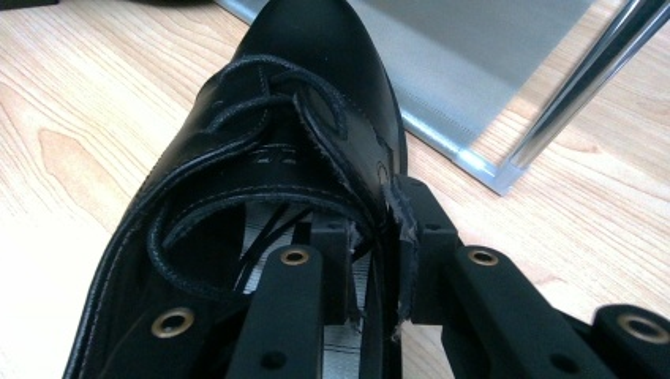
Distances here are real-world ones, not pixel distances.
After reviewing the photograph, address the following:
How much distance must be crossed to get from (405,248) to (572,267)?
0.507 feet

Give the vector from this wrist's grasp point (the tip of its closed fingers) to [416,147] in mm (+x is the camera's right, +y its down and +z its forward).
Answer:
(43, -33, 103)

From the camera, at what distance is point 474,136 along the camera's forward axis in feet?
0.713

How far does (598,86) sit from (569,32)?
0.621 ft

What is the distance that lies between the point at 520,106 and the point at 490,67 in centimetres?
3.8

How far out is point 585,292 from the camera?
0.177 m

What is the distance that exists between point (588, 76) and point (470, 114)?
0.330 feet

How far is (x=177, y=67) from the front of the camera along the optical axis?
0.786ft

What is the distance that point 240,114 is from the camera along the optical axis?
101mm

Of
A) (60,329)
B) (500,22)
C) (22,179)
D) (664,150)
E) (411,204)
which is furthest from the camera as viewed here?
(500,22)

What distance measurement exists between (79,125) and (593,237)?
0.313 metres

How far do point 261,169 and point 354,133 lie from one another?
0.034 meters

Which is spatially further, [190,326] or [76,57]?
[76,57]

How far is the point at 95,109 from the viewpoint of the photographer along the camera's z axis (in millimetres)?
219

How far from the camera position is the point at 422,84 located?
9.32 inches

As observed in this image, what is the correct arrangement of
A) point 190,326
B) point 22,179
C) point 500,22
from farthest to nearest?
point 500,22
point 22,179
point 190,326

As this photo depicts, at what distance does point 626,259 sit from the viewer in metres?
0.186

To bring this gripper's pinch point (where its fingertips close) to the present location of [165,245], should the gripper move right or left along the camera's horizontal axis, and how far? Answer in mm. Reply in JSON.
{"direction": "left", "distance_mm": 53}

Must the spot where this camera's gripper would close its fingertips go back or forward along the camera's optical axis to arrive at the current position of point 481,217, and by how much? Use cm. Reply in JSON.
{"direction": "forward", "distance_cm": 8.3}

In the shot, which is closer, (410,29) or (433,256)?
(433,256)

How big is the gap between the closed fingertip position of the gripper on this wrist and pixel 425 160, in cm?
11.2

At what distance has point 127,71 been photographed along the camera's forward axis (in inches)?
9.28

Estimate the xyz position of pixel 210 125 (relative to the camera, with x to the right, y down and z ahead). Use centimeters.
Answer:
(-3.5, -1.8, 9.7)

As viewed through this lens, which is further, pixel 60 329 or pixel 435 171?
pixel 435 171

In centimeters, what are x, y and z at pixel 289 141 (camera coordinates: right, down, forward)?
(-1.3, -1.4, 9.8)

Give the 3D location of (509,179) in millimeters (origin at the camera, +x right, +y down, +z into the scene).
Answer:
(96, -5, 187)

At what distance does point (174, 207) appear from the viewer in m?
0.091
